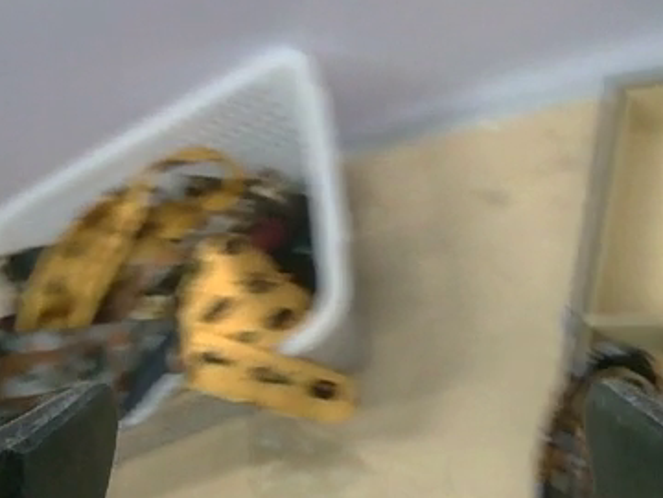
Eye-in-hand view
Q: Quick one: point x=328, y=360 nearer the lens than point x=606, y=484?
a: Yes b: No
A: b
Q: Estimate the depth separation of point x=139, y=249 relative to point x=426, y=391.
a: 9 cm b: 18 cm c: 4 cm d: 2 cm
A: a
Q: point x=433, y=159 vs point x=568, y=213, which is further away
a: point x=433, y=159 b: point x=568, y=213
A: a
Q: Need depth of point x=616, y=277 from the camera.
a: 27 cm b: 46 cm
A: b
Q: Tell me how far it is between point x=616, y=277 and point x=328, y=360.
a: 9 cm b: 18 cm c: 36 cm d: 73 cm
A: b
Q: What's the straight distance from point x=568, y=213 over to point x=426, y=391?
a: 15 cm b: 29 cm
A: a
